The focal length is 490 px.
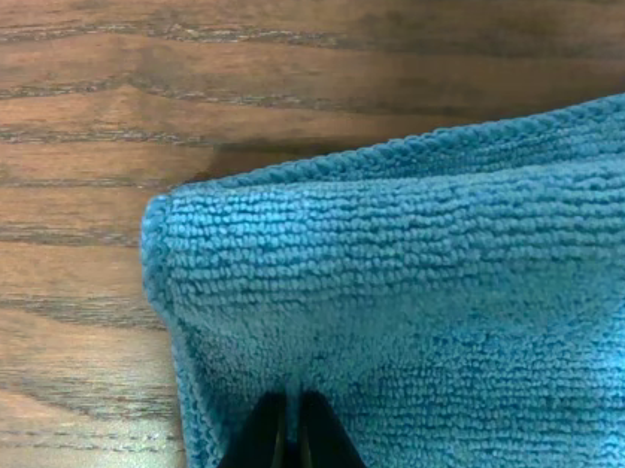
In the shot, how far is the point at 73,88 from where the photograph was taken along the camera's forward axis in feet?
0.327

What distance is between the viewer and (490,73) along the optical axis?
0.320 ft

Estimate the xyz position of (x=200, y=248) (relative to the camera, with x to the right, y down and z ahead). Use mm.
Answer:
(-20, 3, 85)

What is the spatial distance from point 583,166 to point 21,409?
0.398 feet

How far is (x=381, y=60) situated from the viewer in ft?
0.322

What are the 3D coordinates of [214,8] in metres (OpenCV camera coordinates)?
(-0.020, -0.046, 0.099)

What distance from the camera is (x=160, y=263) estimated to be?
0.283 feet

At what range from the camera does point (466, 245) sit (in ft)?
0.273

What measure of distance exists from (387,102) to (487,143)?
2.1cm

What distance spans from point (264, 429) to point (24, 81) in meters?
0.087

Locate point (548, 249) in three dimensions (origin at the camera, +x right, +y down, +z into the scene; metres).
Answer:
(0.039, 0.003, 0.082)

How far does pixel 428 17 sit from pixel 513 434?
8.3 cm

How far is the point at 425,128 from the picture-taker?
98 mm

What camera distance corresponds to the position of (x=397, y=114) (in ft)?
0.321

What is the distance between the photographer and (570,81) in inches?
3.82

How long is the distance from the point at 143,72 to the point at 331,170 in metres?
0.044

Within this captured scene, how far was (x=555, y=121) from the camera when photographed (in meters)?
0.095
